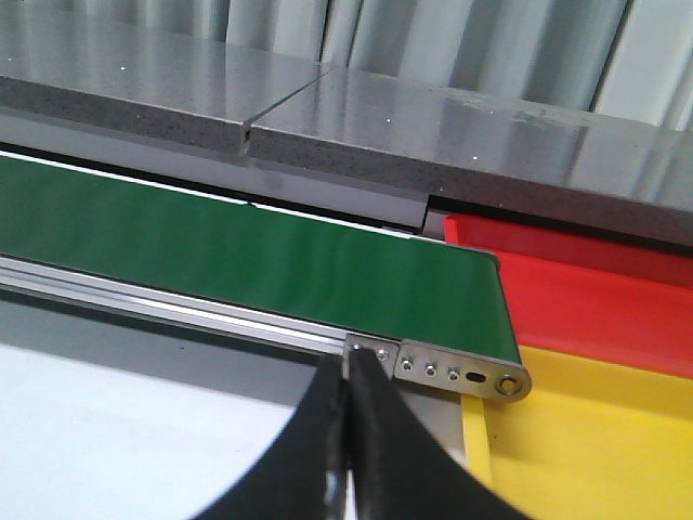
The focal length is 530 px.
the roller bracket located at <460, 374> left/right of gripper: right
end effector advance needed to reach the roller bracket located at <460, 374>: 0.18 metres
